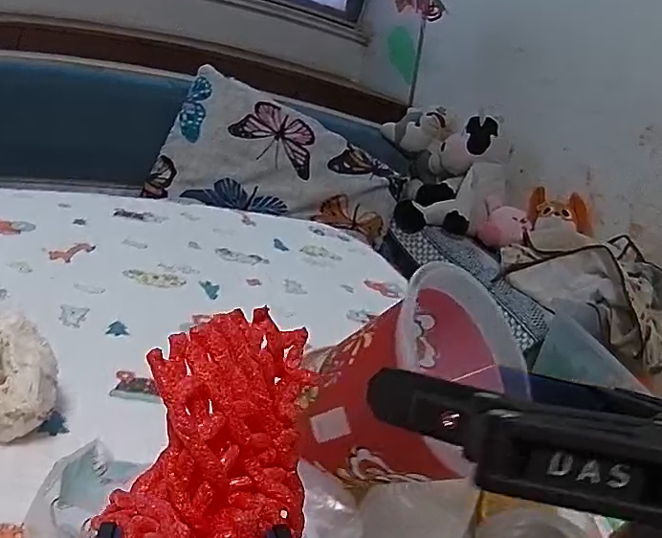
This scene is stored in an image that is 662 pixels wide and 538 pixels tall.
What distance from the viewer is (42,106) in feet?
3.767

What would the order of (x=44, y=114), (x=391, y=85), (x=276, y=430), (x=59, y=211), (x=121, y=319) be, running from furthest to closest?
(x=391, y=85)
(x=44, y=114)
(x=59, y=211)
(x=121, y=319)
(x=276, y=430)

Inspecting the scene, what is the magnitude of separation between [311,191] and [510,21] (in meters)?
0.844

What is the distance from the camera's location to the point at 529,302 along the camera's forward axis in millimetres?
1213

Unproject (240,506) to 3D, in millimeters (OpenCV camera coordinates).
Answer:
(-17, 48, 111)

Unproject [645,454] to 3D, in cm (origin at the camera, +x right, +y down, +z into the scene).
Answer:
(7.8, 3.8, 12.3)

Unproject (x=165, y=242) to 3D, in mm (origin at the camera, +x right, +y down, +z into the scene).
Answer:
(-151, -26, 533)

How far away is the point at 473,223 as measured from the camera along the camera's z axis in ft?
4.762

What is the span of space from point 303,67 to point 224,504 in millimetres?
2075

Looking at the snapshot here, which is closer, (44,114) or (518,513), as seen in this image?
(518,513)

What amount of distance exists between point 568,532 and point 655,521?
6.32 inches

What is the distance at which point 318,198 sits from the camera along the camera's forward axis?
136.8 cm

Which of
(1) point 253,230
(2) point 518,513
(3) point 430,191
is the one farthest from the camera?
(3) point 430,191

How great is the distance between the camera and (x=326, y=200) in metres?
1.381

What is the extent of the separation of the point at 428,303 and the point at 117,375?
0.191m

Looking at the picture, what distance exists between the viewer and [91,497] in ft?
0.647

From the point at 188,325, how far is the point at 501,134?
49.94 inches

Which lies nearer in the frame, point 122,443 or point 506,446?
point 506,446

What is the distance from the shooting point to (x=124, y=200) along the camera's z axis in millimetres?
600

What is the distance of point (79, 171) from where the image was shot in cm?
121.6

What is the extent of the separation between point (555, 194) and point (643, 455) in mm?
1415

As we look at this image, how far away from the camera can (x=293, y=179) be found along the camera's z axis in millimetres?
1336

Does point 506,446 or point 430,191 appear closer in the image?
point 506,446
